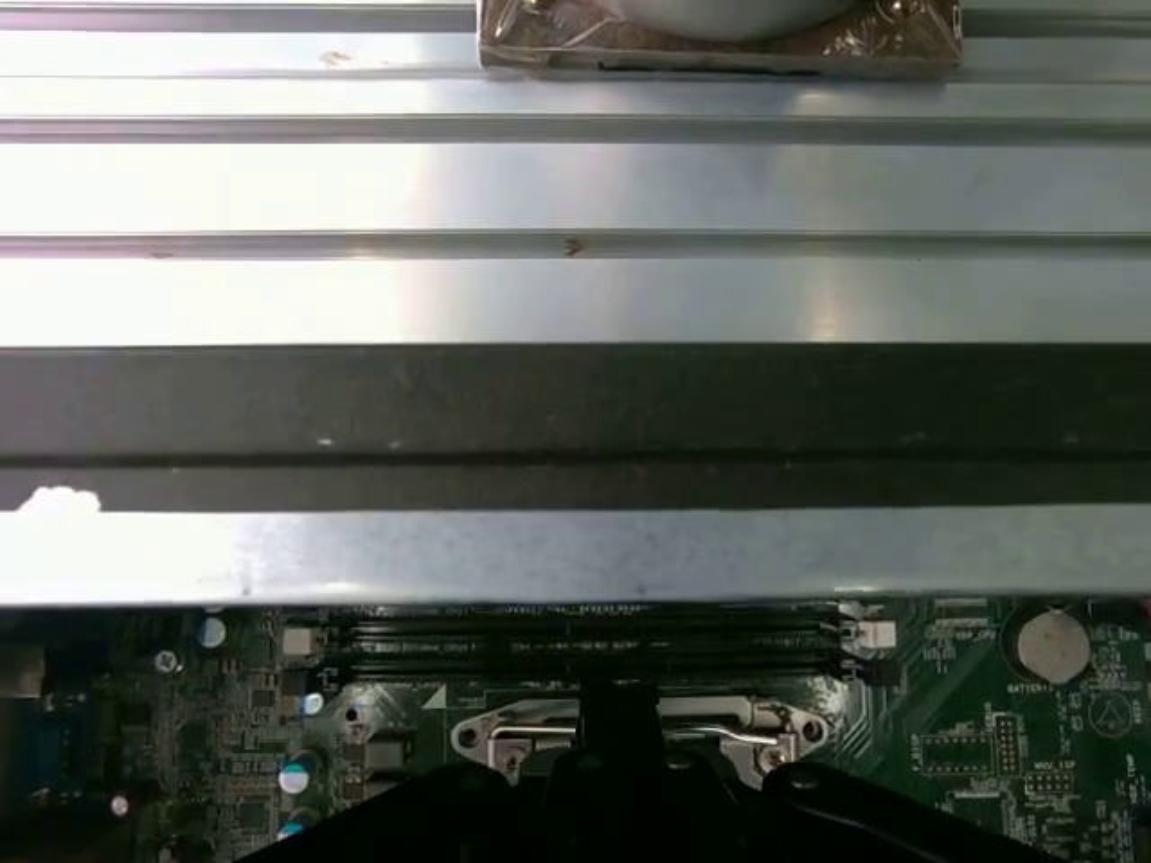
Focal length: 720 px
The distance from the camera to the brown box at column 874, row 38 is 9 inches.
